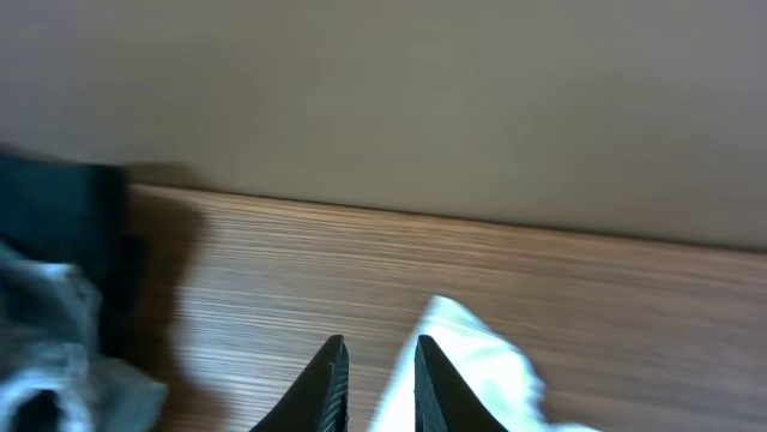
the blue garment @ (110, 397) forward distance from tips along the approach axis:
4.8 centimetres.
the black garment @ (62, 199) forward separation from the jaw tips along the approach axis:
11.3 centimetres.
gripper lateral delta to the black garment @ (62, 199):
Left: 16.7 centimetres.
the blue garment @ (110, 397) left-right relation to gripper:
Left.
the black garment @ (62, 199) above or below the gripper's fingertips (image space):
Above.
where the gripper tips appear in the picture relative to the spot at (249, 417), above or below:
Above.
